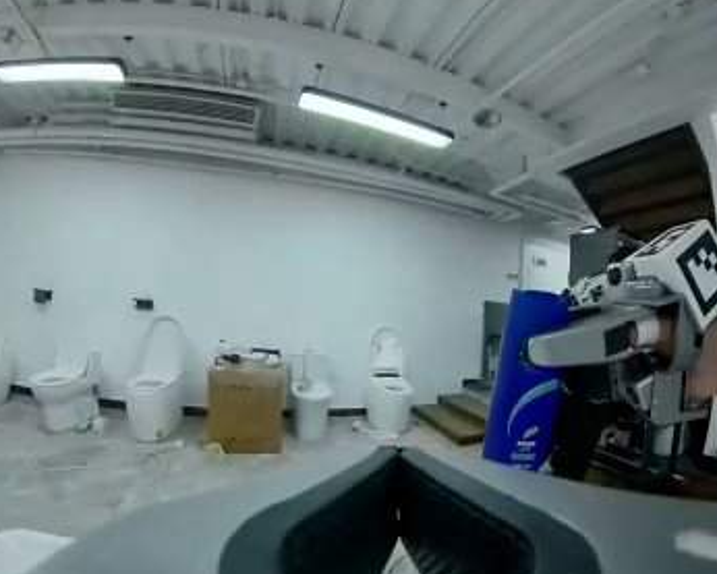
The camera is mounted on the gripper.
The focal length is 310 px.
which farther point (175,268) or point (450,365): point (450,365)
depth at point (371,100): 2.50 metres
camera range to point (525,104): 2.19 metres
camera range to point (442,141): 2.34 metres
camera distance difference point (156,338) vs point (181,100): 0.41 metres
